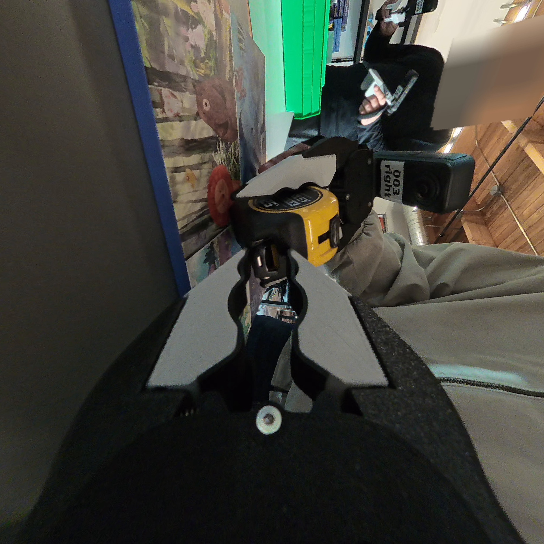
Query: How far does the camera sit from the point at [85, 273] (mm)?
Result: Estimated at 92 millimetres.
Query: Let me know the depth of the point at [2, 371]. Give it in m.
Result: Its depth is about 0.070 metres.
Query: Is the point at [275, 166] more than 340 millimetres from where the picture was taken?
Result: no
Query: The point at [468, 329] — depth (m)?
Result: It's roughly 0.293 metres from the lens.
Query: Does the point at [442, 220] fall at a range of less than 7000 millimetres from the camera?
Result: yes
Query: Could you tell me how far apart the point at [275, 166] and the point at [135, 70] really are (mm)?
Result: Approximately 98 millimetres.
